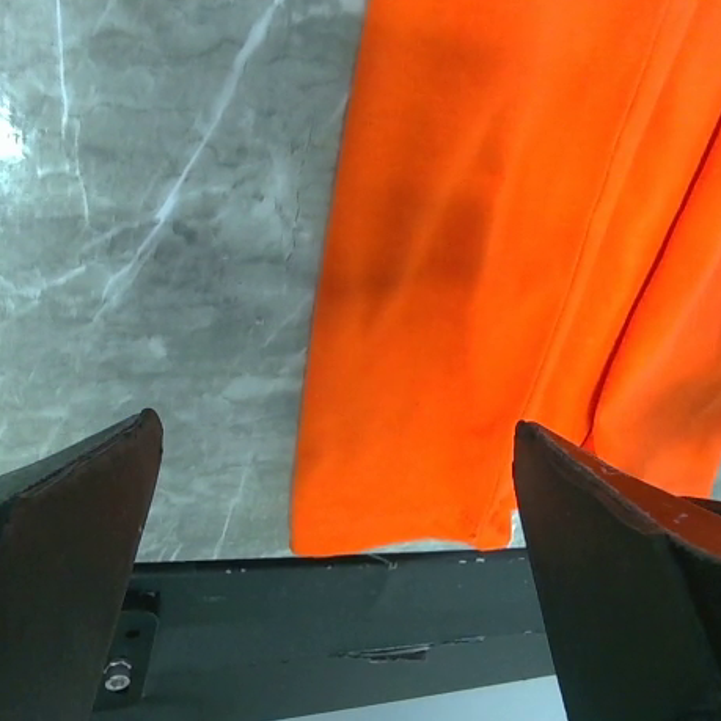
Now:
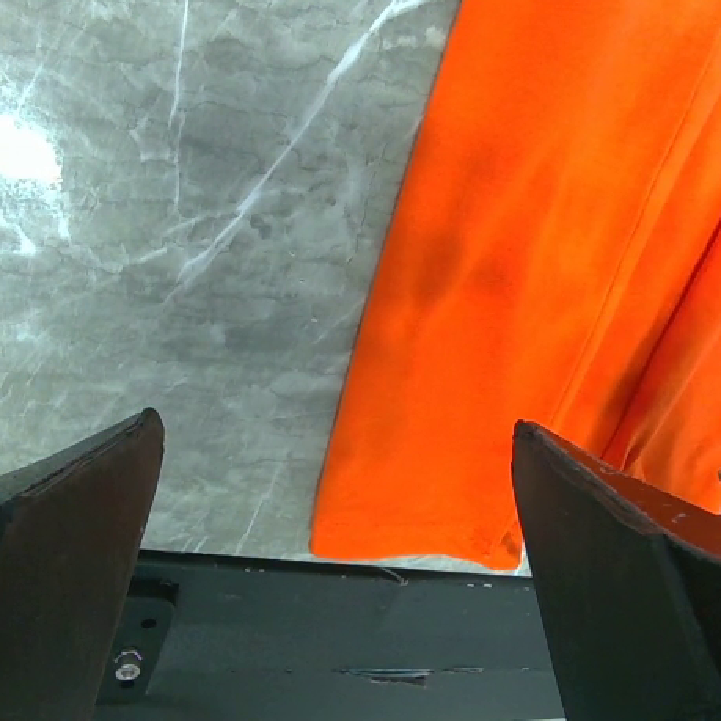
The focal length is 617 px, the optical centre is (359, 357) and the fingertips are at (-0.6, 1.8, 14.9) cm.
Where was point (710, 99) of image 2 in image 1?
[675, 41]
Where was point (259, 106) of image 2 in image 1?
[161, 102]
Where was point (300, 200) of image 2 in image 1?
[224, 199]
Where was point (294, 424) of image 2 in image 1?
[255, 428]
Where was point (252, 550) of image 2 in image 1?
[230, 553]
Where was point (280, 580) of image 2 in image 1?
[263, 577]
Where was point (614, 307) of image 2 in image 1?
[586, 275]
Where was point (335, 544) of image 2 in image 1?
[316, 539]
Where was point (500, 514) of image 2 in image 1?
[484, 495]
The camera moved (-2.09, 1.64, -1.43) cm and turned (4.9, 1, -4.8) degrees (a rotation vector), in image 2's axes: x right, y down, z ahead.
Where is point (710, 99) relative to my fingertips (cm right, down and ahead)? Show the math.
In image 1: (675, 41)
Lens distortion: small
Corrected for the turn = (675, 41) rotated by (-4.9, -1, 4.8) degrees = (672, 133)
Shift in x = 672 - 710 = -38 px
Pixels from centre = 672 - 359 = 313 px
Depth = (focal length * move right - pixels from centre * move ahead) / shift = (617 * (-2.09) - 313 * (-1.43)) / (-38) = (-1289.53 - (-447.59)) / (-38) = -841.94 / (-38) = 22.2 cm
Right of the camera ~ 12.8 cm
Down from the camera ~ -9.4 cm
From the fingertips = (right, down, depth) - fingertips = (12.8, -9.4, 22.2) - (-0.6, 1.8, 14.9) = (13.4, -11.2, 7.3) cm
Would closing now pinch that exact spot? no
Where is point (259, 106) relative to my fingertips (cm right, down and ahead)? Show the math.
In image 1: (161, 102)
Lens distortion: small
Corrected for the turn = (161, 102) rotated by (-4.9, -1, 4.8) degrees = (175, 145)
Shift in x = 175 - 259 = -84 px
Pixels from centre = 175 - 359 = -184 px
Depth = (focal length * move right - pixels from centre * move ahead) / shift = (617 * (-2.09) - (-184) * (-1.43)) / (-84) = (-1289.53 - 263.12) / (-84) = -1552.65 / (-84) = 18.5 cm
Right of the camera = (x - centre x) * depth / focal length = (259 - 359) * 18.5 / 617 = -3.0 cm
Down from the camera = (y - centre y) * depth / focal length = (106 - 357) * 18.5 / 617 = -7.5 cm
From the fingertips = (right, down, depth) - fingertips = (-3.0, -7.5, 18.5) - (-0.6, 1.8, 14.9) = (-2.4, -9.3, 3.6) cm
Would closing now pinch that exact spot? no
